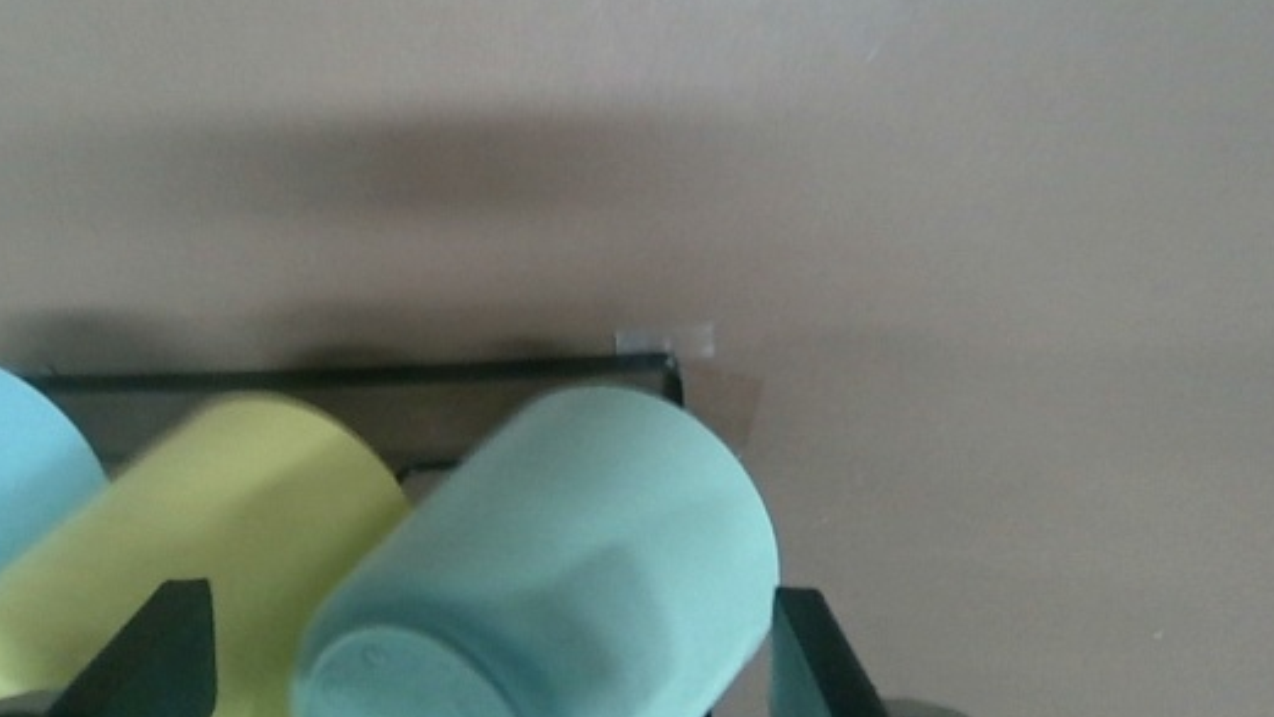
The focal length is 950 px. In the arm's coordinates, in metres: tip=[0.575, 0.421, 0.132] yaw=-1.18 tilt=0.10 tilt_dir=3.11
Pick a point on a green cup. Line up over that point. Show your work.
Green cup: at (536, 612)
Where the gripper would land: (501, 607)
Offset right in the image: about 0.006 m
Offset up in the image: about 0.005 m
Image right, in the arm's axes = (cos(yaw), sin(yaw)) = (cos(-1.18), sin(-1.18)) = (0.381, -0.925)
Image up, in the arm's axes = (-sin(yaw), cos(yaw)) = (0.925, 0.381)
Move = offset right * image right + offset up * image up = 0.006 * (0.381, -0.925) + 0.005 * (0.925, 0.381) = (0.007, -0.004) m
New position = tip + move = (0.575, 0.421) + (0.007, -0.004) = (0.582, 0.417) m
Length of the move = sqrt(0.007^2 + (-0.004)^2) = 0.008 m
Lined up before the move (within 0.02 m)? 0.008 < 0.02, so yes
